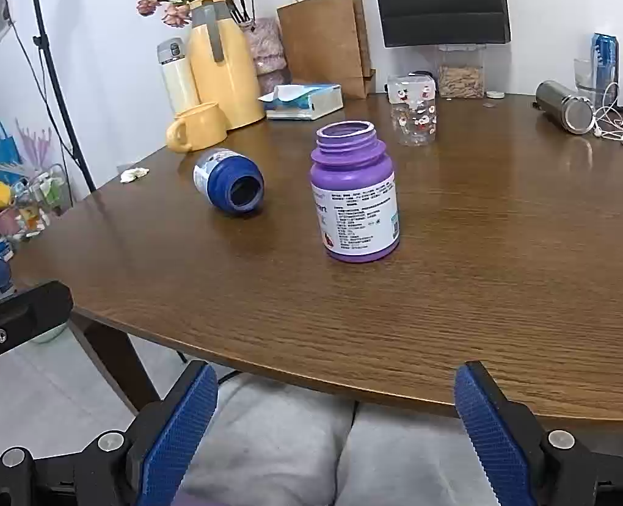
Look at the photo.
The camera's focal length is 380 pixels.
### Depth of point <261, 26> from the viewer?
787 millimeters.

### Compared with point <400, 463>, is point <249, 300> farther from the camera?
Yes.

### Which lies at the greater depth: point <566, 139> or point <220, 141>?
Point <220, 141>.

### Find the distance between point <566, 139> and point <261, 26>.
715 millimeters.

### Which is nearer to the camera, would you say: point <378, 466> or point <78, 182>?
Point <378, 466>.

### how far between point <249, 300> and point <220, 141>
516 millimeters.

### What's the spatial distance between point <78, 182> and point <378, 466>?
2027 millimeters.

